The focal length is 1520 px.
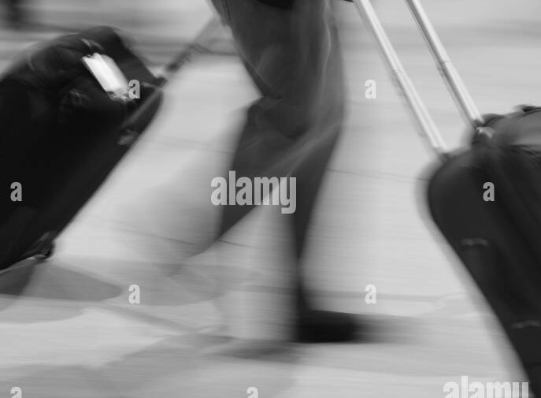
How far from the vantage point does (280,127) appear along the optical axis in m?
3.01

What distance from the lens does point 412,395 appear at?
2.85 meters

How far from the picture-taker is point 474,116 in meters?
2.66

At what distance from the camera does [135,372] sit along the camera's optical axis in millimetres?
2952

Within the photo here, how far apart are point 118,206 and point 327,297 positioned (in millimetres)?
867

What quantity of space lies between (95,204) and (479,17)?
2.90 meters

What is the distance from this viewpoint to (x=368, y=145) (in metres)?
4.45

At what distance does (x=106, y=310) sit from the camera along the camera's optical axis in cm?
327

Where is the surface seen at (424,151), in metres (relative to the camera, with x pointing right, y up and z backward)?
(0.45, 0.14, -4.40)

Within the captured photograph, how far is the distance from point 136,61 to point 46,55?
0.20 m

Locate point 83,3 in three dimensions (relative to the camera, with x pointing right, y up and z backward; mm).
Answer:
(-813, 851, -6619)

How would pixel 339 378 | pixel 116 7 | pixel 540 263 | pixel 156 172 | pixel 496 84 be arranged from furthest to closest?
pixel 116 7, pixel 496 84, pixel 156 172, pixel 339 378, pixel 540 263

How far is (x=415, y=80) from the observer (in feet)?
17.2

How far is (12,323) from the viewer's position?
3.17 metres

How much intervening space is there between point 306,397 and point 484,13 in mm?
3909

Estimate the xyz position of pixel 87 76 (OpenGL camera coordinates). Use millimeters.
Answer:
(-367, 247, -3049)

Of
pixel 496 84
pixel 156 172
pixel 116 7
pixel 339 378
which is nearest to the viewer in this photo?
pixel 339 378

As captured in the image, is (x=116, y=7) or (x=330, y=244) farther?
(x=116, y=7)

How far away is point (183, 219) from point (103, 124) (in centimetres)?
58

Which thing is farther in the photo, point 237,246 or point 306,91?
point 237,246

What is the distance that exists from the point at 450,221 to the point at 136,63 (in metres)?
0.93

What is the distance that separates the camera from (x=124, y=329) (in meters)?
3.17

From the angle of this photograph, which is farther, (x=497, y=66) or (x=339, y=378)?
(x=497, y=66)
